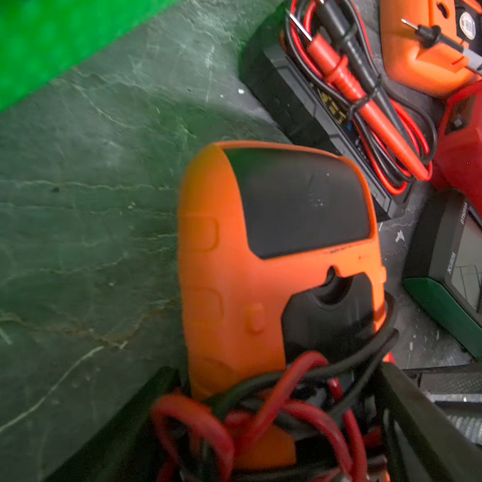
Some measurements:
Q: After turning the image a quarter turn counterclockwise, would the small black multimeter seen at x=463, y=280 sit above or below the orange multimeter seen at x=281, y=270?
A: Above
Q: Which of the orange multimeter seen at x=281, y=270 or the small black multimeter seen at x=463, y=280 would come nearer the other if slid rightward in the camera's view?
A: The orange multimeter
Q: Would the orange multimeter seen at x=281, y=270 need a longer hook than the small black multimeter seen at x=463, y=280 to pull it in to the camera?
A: No
